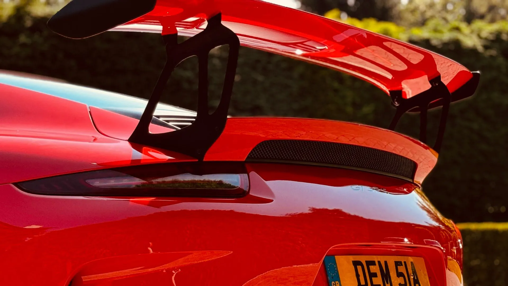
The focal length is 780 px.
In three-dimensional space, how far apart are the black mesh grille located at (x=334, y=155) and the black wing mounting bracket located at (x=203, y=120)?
It's about 36 centimetres.

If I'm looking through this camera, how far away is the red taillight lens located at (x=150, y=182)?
Depth: 163 centimetres.

